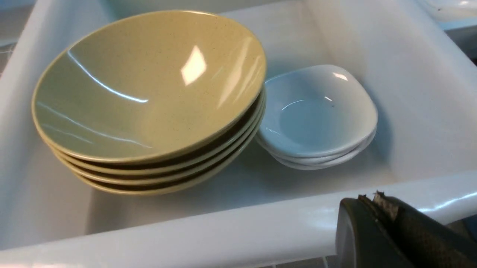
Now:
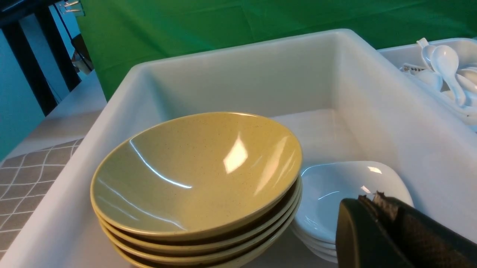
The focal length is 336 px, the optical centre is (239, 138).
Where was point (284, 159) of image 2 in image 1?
[247, 66]
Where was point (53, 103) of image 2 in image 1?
out of view
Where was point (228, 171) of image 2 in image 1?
[187, 82]
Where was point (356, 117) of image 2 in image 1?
[323, 12]
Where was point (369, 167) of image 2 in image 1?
[334, 73]
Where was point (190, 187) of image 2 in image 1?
[146, 100]
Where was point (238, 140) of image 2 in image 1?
[196, 44]
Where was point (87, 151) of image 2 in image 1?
[18, 66]
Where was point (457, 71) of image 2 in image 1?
out of view
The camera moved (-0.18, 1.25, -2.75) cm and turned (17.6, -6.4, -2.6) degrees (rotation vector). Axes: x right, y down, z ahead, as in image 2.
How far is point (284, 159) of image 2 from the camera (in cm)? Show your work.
In image 1: (247, 66)
Lens distortion: small
Without the rotation = (247, 66) rotated by (-17.6, 6.4, 2.6) degrees = (286, 172)
Shift in y = 172 − 159 = 13 px
Pixels from centre = 172 − 138 = 34 px
Depth = (focal length × move down − pixels from centre × move ahead) / shift = (336 × 1.25 − 34 × (-2.75)) / 13 = (420 − (-93.5)) / 13 = 513.5 / 13 = 39.5 cm
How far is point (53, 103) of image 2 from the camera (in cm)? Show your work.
In image 1: out of view, so can't triangulate
Depth by eye ≈ 108.9 cm
